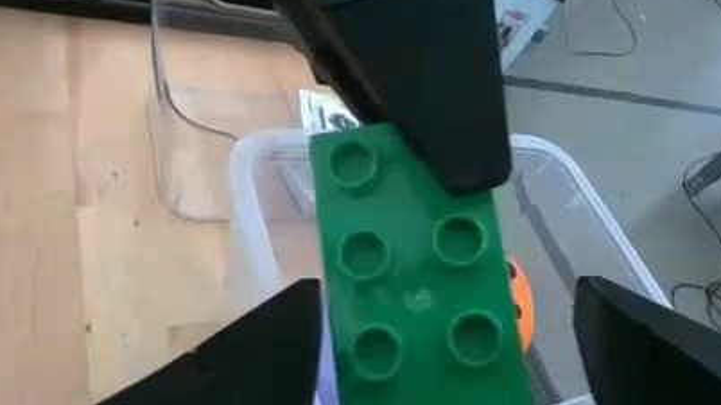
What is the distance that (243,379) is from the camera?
67 millimetres

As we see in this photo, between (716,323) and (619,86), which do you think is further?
(619,86)

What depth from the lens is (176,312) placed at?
39.0 centimetres

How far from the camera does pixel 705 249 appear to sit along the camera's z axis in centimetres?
229.0

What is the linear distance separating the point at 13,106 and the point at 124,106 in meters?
0.077

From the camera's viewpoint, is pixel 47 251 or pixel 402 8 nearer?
pixel 402 8

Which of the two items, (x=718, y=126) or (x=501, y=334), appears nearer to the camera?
(x=501, y=334)

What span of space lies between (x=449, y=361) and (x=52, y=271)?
35.2cm

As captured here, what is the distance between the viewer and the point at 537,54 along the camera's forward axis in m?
2.787

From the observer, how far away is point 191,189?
45.5cm

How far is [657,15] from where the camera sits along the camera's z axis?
386.2 centimetres

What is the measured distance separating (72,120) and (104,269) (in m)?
0.134

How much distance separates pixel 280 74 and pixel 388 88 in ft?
1.666

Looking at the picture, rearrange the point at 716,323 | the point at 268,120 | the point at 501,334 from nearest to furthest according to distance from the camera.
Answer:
the point at 501,334
the point at 268,120
the point at 716,323

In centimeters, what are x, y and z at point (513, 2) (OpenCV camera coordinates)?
(53.2, -69.2, 197.7)

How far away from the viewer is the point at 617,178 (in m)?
2.379

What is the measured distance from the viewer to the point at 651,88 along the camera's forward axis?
308.3cm

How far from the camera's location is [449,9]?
95mm

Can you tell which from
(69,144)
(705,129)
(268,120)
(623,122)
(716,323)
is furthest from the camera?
(705,129)

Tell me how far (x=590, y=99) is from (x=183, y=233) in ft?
8.711

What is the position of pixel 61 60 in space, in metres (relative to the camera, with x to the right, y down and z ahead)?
(-0.244, -0.117, 0.485)

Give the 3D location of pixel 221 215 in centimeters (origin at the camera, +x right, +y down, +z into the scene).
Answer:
(-10.6, 1.0, 45.1)
